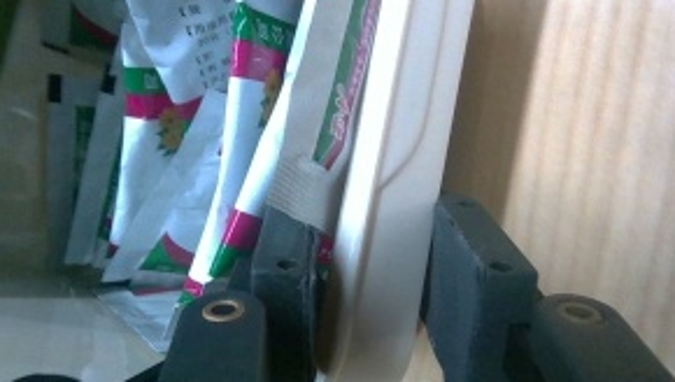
### Is the surface at (x=462, y=376) or is the surface at (x=655, y=112) the farther one from the camera?
Farther: the surface at (x=655, y=112)

### the depth at the surface at (x=515, y=166)? Answer in centimeters.
About 13.9 cm from the camera.

### Give an estimate of the distance between the surface at (x=655, y=112) and the surface at (x=462, y=376). Answer in centimeters.
Approximately 7.7 cm.

### i need the depth for the surface at (x=327, y=269)
Answer in centimeters.
Approximately 9.1 cm.

